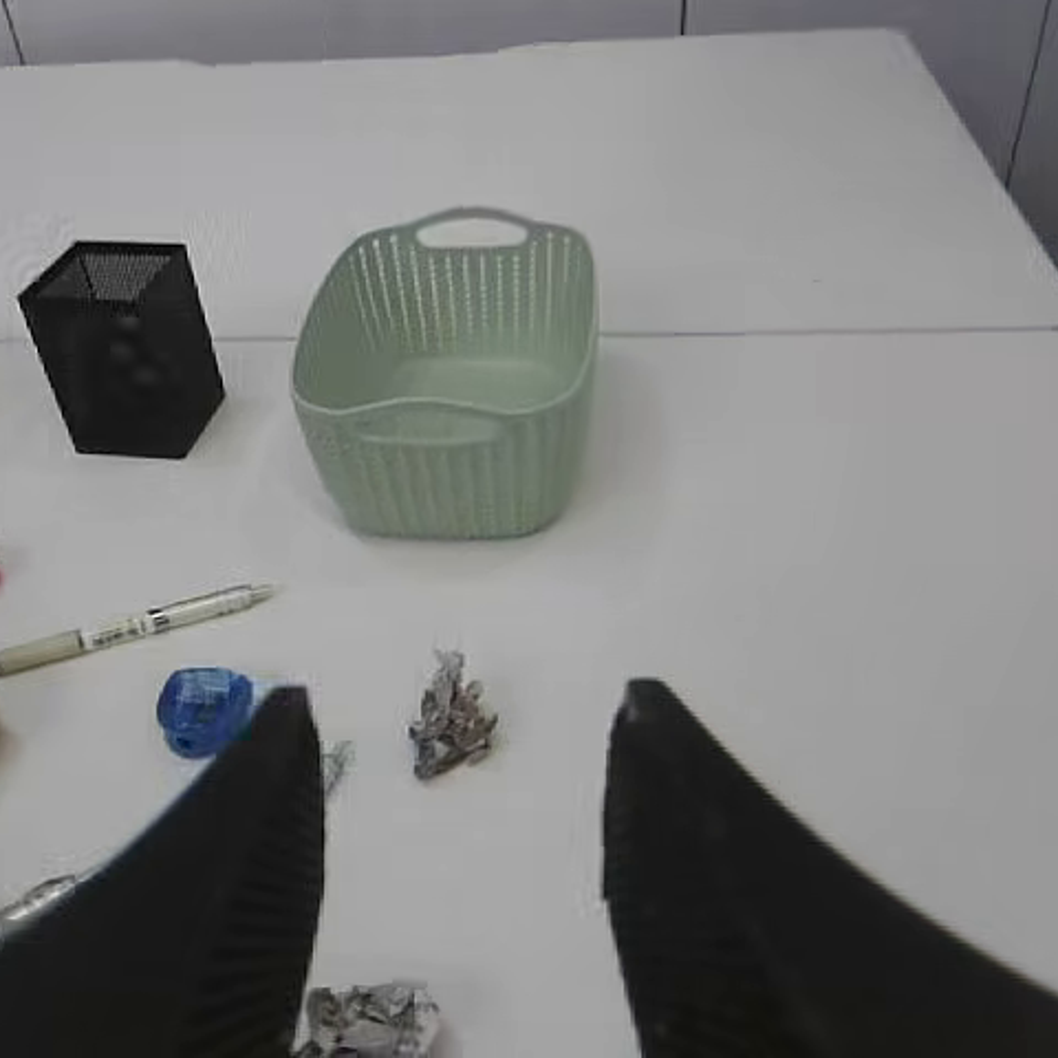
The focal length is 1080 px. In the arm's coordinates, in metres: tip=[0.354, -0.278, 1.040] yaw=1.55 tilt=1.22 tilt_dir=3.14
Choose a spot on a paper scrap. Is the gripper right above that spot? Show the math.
Paper scrap: at (452, 719)
Spot straight below the gripper: below the picture
Gap right in the picture ≈ -0.014 m
Gap up in the picture ≈ 0.192 m
Picture right, in the arm's axes = (cos(yaw), sin(yaw)) = (cos(1.55), sin(1.55)) = (0.021, 1.000)
Picture up, in the arm's axes = (-sin(yaw), cos(yaw)) = (-1.000, 0.021)
Move = gap right × picture right + gap up × picture up = -0.014 × (0.021, 1.000) + 0.192 × (-1.000, 0.021) = (-0.192, -0.010) m
Target = tip + move = (0.354, -0.278) + (-0.192, -0.010) = (0.162, -0.288) m
Distance to move = √((-0.192)² + (-0.010)²) = 0.192 m
Lined up (within 0.02 m)? 0.192 ≥ 0.02, so no
